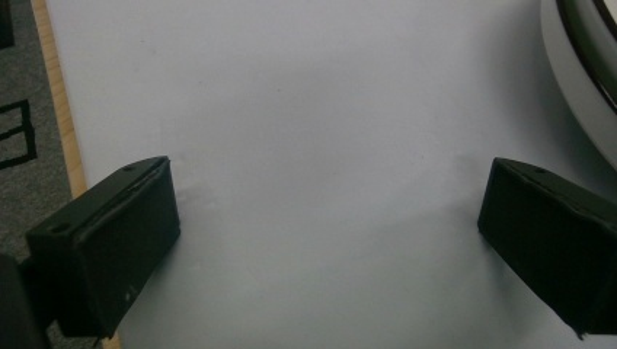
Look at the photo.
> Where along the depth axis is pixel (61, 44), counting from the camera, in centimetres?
Approx. 14.5 cm.
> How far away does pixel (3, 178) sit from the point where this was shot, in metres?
Approx. 0.846 m.
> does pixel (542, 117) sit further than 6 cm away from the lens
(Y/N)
Y.
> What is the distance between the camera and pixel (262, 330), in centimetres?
Approx. 10.7 cm.
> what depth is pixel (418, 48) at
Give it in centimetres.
Approx. 14.9 cm.
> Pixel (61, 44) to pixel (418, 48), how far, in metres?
Approx. 0.166 m.
